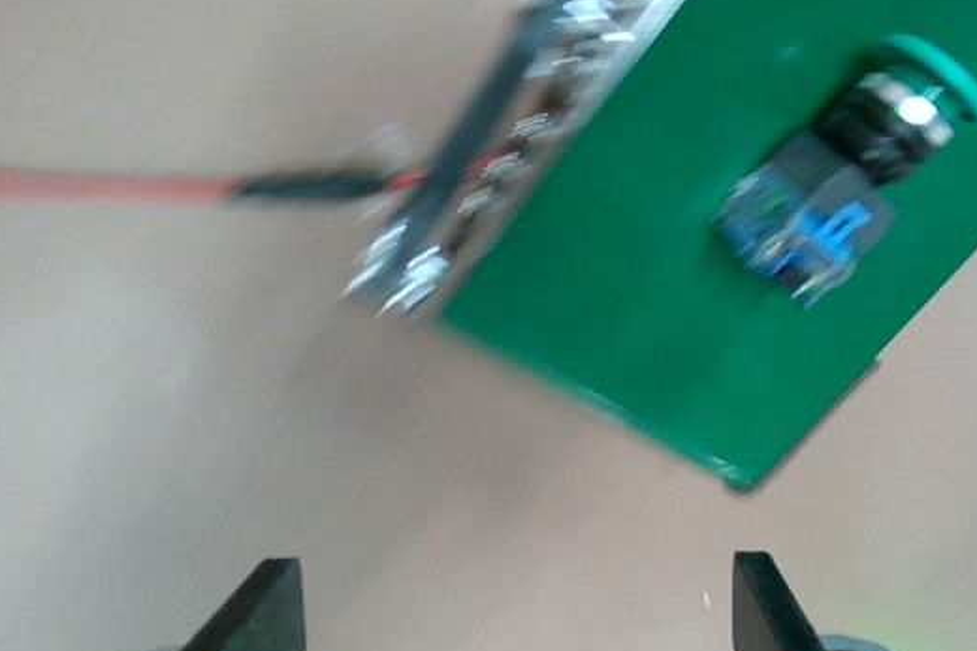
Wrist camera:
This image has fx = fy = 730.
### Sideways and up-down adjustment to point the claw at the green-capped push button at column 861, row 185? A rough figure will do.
Right by 10 centimeters; up by 9 centimeters

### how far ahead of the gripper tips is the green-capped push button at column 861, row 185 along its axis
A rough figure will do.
Approximately 7 centimeters

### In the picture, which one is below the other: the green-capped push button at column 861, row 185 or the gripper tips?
The gripper tips

